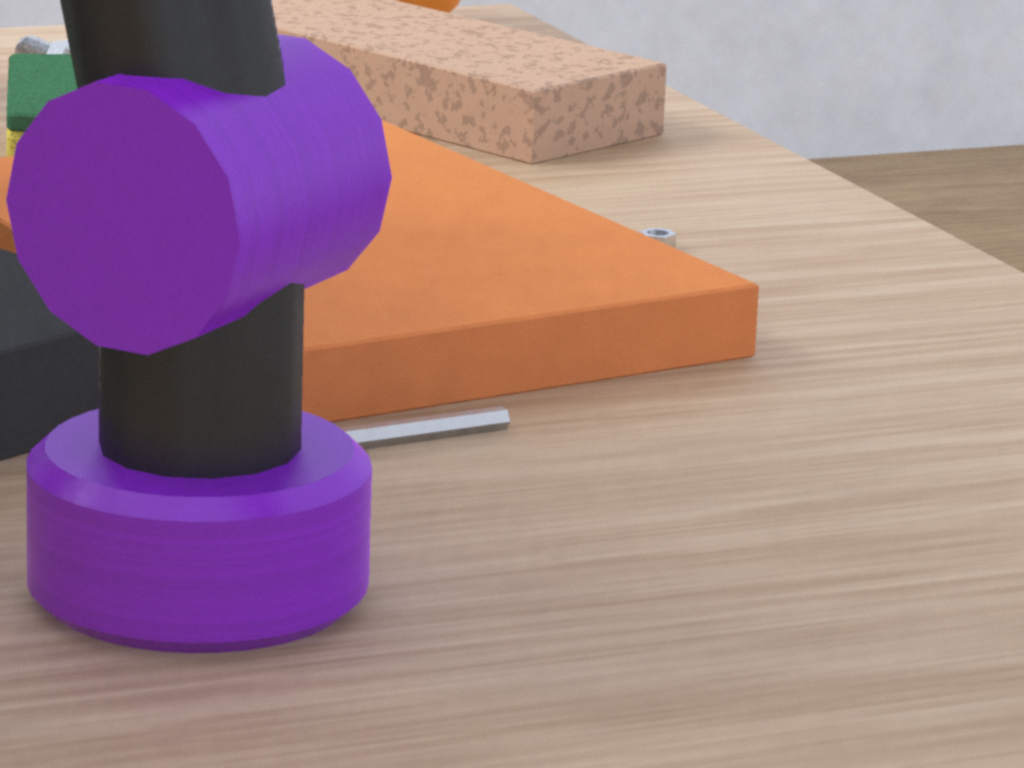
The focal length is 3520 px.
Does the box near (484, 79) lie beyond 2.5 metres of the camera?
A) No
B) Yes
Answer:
A
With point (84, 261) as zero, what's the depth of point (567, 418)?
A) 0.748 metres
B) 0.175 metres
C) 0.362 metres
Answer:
B
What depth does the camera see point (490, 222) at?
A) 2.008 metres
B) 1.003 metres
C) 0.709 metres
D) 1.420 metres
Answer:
B
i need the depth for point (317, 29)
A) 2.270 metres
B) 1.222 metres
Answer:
B
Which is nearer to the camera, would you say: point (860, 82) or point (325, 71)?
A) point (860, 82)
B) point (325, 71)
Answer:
B
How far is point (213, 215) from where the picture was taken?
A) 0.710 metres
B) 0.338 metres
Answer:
A
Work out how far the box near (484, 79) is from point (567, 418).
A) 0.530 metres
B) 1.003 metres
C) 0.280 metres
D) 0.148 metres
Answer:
C
